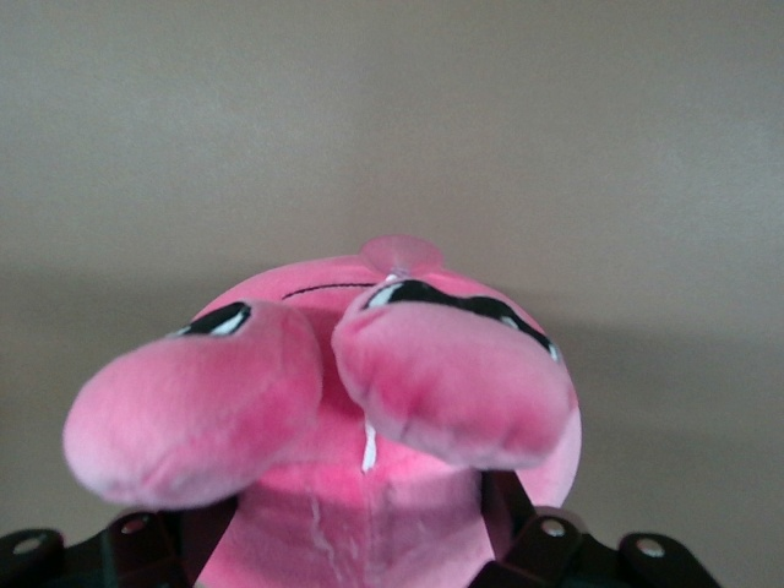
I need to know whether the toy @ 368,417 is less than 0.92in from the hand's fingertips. no
